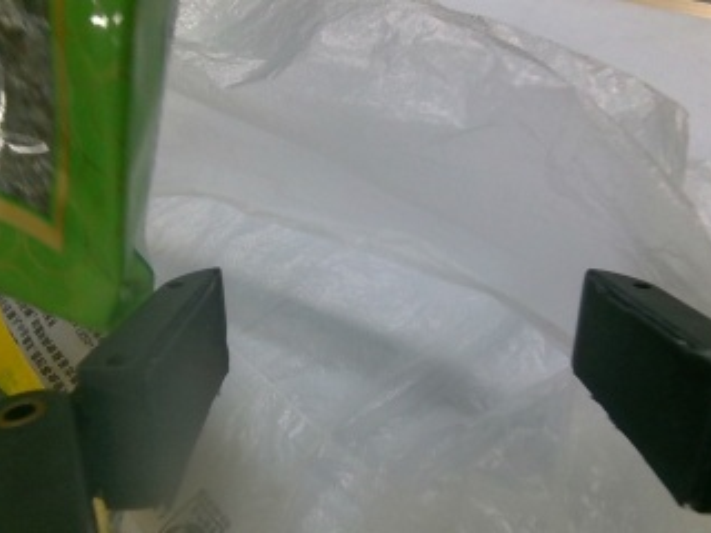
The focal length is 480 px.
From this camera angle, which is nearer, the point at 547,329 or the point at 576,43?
the point at 547,329

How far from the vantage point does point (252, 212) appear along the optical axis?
209mm

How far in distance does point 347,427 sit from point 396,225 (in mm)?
86

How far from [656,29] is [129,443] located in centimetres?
33.4

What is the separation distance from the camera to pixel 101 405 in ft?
0.21

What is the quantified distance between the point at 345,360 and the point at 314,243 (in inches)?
2.13

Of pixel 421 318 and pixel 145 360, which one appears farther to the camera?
pixel 421 318

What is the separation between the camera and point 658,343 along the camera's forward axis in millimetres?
76

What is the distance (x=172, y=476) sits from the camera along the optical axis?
0.08 metres

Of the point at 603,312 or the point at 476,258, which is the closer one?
the point at 603,312

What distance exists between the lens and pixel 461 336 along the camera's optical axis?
0.17 metres

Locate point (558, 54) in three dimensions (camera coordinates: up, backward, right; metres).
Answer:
(0.119, -0.269, 0.114)

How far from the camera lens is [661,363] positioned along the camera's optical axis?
75 millimetres

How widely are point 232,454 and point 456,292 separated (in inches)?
3.73

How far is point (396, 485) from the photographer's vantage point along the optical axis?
13.9 cm

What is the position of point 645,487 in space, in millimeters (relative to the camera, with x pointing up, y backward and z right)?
(-65, -140, 85)

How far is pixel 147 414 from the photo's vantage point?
6.7 cm

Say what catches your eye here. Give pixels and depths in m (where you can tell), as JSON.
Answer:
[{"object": "plastic bag", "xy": [418, 256], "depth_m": 0.189}, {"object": "packet", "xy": [21, 143]}]
